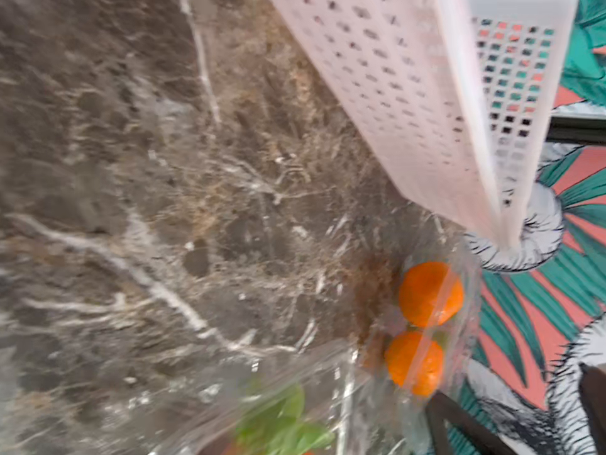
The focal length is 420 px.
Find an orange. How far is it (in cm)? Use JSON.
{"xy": [421, 287], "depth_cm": 40.1}
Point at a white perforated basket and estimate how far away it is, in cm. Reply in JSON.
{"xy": [425, 7], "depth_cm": 14.2}
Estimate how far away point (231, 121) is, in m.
0.191
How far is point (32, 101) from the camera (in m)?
0.124
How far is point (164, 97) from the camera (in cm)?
16.0
